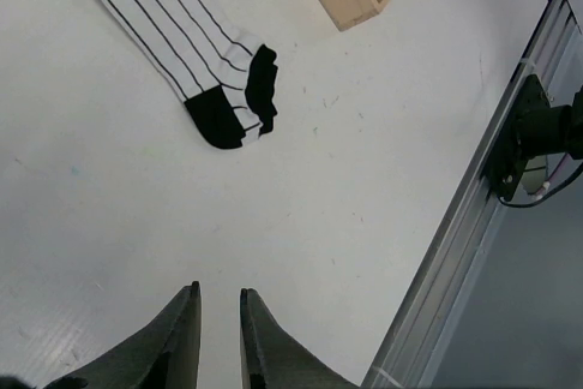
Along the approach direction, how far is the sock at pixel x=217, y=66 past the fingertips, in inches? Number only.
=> 11
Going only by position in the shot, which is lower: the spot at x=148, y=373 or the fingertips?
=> the spot at x=148, y=373
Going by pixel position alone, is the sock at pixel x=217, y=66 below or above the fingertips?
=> above
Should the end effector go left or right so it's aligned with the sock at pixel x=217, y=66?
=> left
